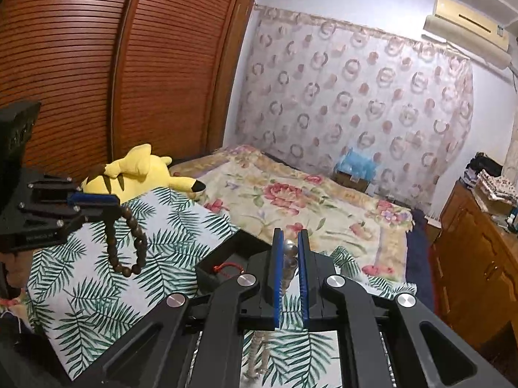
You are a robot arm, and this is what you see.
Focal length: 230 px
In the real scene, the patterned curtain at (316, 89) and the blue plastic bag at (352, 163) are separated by 79 cm, point to point.
